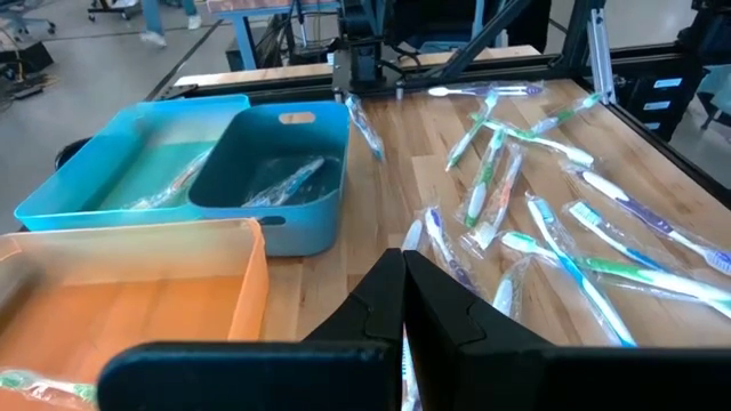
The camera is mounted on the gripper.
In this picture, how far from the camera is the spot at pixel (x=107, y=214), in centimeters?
35.2 cm
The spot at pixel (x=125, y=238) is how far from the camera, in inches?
13.4 in
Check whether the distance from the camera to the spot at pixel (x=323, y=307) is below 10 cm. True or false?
False
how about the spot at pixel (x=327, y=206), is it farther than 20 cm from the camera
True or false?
True
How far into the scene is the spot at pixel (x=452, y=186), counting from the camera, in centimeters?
44.6 cm
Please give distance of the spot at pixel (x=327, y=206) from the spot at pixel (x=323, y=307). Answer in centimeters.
9.2 cm
